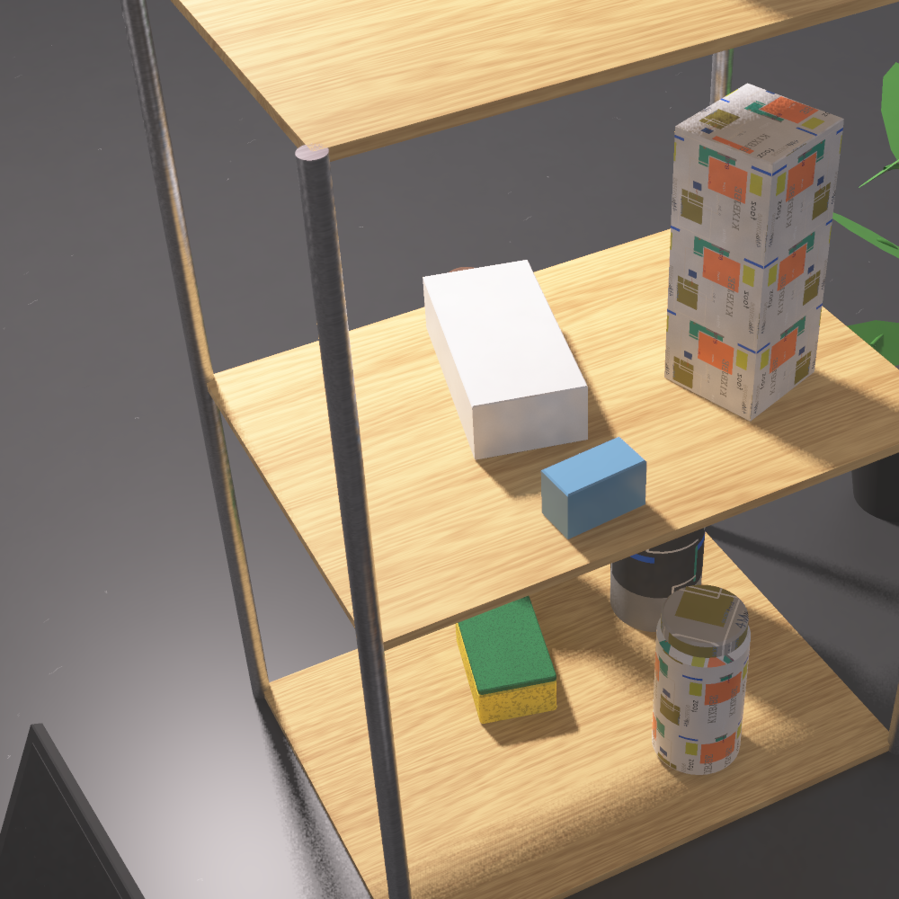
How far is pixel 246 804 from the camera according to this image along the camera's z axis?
1.238 metres

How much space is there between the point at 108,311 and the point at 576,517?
93.1 cm

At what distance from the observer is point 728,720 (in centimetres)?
119.0

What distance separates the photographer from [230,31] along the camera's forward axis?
0.809 metres

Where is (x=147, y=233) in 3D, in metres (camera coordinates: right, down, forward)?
(-0.350, -0.251, 1.879)

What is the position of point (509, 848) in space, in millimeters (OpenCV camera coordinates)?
(44, 292, 1186)

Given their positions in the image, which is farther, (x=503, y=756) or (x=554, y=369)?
(x=503, y=756)

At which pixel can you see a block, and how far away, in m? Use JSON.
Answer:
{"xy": [593, 487], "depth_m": 0.959}

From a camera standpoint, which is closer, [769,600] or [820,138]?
[820,138]

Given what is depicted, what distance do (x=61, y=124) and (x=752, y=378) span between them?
4.350 ft

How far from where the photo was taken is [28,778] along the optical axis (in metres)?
1.046

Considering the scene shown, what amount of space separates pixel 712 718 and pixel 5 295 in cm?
98.9

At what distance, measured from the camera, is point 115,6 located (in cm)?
236.4

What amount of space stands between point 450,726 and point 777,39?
1264mm

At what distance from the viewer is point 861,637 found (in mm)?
1338

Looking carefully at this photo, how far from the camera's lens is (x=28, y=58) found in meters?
2.246

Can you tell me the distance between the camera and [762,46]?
216.3 cm

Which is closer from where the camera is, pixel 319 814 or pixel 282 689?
pixel 319 814
